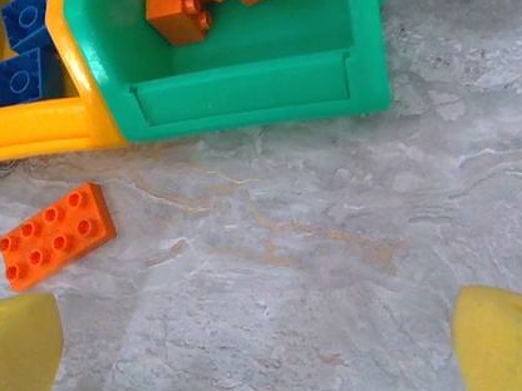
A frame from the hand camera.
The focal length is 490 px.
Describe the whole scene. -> A green bin and a yellow bin sit side by side at the top of the view, with orange bricks in the green one and blue bricks in the yellow one. An orange toy brick with studs lies on a grey, stone-patterned surface at the left. Two yellow gripper fingers show at the lower corners.
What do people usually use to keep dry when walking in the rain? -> An umbrella
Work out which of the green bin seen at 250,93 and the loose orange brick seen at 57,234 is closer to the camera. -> The green bin
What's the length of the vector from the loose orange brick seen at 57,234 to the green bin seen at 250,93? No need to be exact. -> 13 centimetres
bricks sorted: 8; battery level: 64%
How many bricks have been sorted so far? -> 8 bricks
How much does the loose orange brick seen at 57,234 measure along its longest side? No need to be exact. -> 6 centimetres
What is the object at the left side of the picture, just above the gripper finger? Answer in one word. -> Brick
